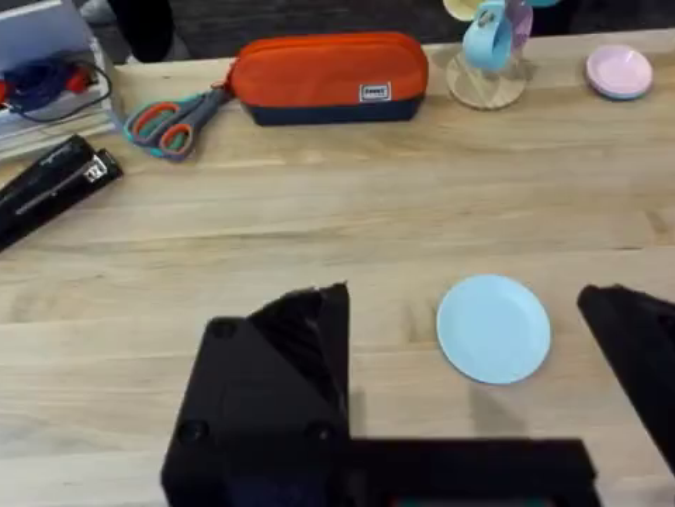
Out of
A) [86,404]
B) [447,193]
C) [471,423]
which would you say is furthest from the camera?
[447,193]

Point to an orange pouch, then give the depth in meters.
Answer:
(329, 75), 0.593 meters

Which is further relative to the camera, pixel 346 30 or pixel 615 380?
pixel 346 30

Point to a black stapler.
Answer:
(41, 196)

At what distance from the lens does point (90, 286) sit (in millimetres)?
578

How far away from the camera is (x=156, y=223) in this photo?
606mm

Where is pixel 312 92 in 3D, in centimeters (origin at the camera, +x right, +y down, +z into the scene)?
(-2.9, -19.0, 60.8)

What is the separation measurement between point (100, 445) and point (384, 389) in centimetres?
28.5

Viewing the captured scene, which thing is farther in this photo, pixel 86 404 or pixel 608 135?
pixel 608 135

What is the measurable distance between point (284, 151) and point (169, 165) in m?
0.143

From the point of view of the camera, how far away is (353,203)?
60.0 centimetres

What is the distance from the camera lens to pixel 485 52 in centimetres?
54.9

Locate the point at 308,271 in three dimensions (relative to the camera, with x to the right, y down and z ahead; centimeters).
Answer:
(-3.2, 1.9, 56.9)

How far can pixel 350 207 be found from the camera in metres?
0.598

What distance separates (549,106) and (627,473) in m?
0.424

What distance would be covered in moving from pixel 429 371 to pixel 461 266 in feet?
0.396

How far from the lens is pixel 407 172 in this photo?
0.613 meters

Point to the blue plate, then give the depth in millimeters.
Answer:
(494, 327), 524 millimeters

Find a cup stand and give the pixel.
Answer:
(487, 92)

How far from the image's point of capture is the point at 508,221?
0.577 meters

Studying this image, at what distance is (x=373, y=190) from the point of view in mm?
605
